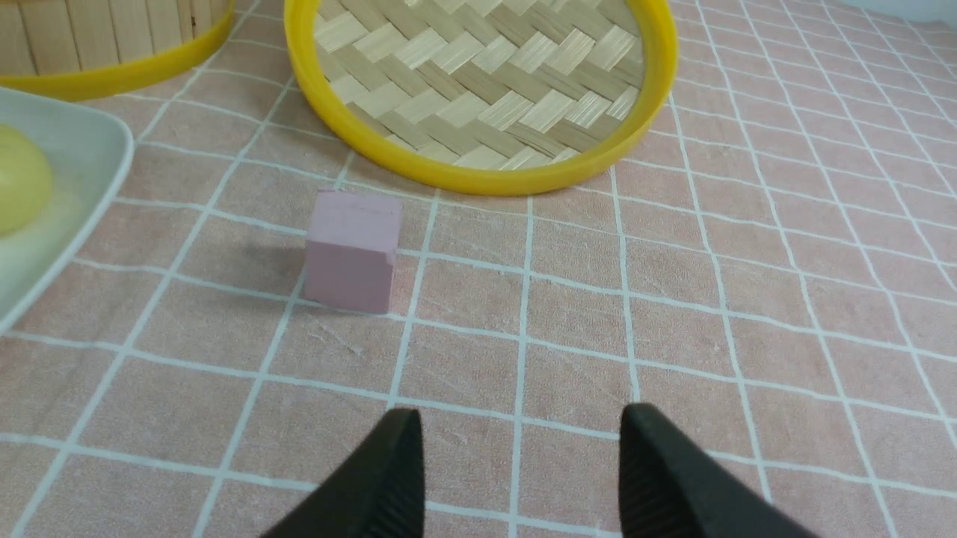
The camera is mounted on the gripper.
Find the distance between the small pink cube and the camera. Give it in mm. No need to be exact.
272 mm.
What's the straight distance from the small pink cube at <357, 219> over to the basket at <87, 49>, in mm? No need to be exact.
187 mm.
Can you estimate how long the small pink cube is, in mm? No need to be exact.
48 mm.
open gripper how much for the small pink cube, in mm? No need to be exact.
34 mm.
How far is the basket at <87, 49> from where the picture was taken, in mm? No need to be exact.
341 mm.
